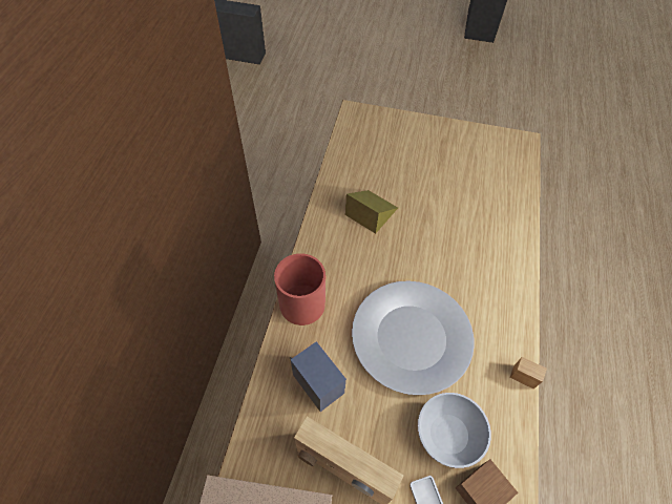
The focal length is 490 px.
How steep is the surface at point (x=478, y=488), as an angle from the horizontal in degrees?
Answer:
0 degrees.
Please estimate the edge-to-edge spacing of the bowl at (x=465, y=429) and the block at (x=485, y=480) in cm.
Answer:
0.8 cm.
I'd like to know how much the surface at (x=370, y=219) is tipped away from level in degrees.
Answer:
90 degrees.
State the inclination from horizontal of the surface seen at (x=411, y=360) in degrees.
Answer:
0 degrees.
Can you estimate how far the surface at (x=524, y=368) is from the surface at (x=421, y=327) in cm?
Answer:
19.2 cm.
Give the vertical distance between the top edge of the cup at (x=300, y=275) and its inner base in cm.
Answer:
10.9 cm.
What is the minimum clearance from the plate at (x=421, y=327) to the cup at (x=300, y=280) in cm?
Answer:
6.1 cm.
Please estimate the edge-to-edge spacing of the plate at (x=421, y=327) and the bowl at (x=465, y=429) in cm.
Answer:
1.6 cm.
